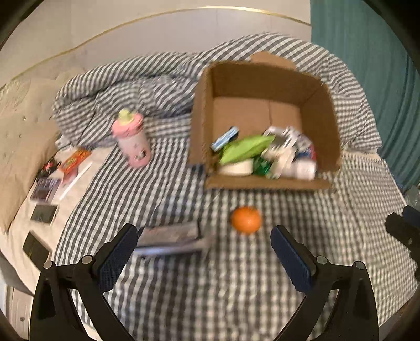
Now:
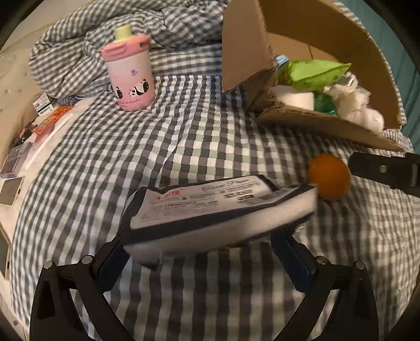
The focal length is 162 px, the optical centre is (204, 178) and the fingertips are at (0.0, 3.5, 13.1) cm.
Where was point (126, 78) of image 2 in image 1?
[131, 150]
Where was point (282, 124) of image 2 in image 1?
[223, 188]
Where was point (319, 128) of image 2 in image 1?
[251, 186]
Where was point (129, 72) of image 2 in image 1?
[132, 146]
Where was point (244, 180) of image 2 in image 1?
[189, 224]
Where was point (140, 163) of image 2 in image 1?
[141, 210]
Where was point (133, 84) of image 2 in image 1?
[136, 153]
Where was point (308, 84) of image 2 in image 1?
[237, 160]
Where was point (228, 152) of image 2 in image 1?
[187, 205]
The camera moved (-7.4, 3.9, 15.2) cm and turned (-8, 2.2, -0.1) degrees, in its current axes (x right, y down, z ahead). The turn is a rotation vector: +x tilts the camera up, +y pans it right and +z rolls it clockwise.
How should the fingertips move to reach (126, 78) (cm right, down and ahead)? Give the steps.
Same point in image 1: (131, 150)
Lens distortion: too large to triangulate
Estimated depth ≈ 20.5 cm
Right of the camera ≈ -12.9 cm
Down from the camera ≈ -16.5 cm
Offset = (right, down, depth) − fingertips = (-12.9, -16.5, 20.5) − (0.0, 3.5, 13.1) = (-12.9, -20.0, 7.4) cm
If I closed now, would that point be between the fingertips? no
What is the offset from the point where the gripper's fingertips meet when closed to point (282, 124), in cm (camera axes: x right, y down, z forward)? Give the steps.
Same point in image 1: (223, 188)
Lens distortion: too large to triangulate
Estimated depth ≈ 20.0 cm
Right of the camera ≈ 11.0 cm
Down from the camera ≈ -7.6 cm
Offset = (right, down, depth) − fingertips = (11.0, -7.6, 20.0) − (0.0, 3.5, 13.1) = (11.0, -11.1, 6.9) cm
If I closed now, would that point be between the fingertips? no
